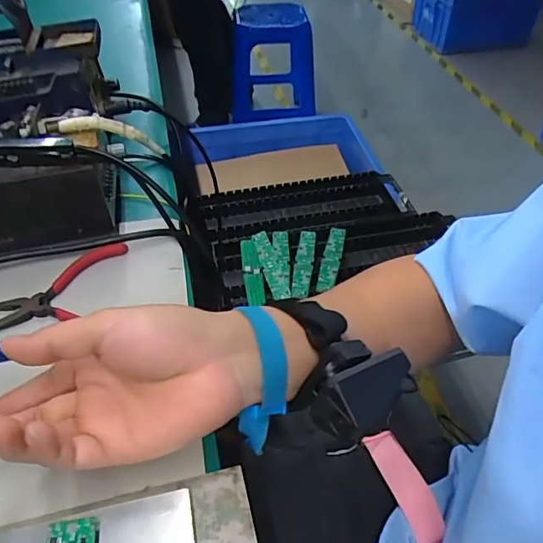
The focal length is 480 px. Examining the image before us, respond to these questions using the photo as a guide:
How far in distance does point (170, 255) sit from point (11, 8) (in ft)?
0.94

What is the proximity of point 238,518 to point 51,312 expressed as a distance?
0.692 ft

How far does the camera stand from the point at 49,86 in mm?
479

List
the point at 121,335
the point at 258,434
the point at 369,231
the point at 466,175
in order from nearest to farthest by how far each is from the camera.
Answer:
the point at 121,335, the point at 258,434, the point at 369,231, the point at 466,175

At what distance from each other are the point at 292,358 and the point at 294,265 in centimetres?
46.0

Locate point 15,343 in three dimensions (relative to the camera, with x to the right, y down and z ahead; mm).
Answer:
(-138, 39, 260)

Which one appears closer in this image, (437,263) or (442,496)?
(437,263)

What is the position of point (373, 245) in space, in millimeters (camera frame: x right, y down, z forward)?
(171, -43, 815)

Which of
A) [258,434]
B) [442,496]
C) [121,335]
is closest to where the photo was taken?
[121,335]

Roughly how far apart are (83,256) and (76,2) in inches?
33.69

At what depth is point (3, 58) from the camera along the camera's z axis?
1.530ft

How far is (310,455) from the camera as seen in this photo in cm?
49.2

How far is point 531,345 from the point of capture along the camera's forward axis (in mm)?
278

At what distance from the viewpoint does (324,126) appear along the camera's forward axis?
135.1 cm

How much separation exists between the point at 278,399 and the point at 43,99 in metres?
0.39

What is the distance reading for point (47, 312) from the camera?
1.232ft

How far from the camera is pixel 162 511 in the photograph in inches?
10.68

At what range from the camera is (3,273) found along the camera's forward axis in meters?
0.41

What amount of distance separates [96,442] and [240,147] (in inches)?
45.13

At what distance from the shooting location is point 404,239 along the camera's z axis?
0.83 metres

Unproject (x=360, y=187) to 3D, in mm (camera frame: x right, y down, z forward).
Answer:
(169, -160, 918)

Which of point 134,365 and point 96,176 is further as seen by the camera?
point 96,176

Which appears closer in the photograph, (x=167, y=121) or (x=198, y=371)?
(x=198, y=371)
